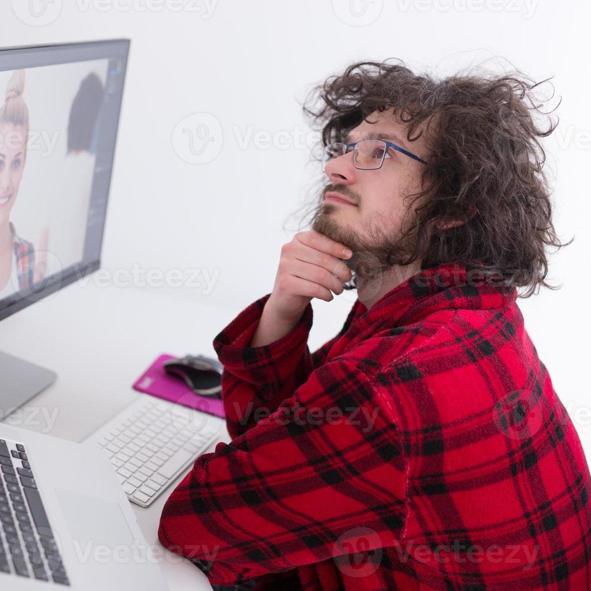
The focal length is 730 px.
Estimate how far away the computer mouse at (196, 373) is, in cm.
132.5
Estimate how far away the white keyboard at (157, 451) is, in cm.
110.7
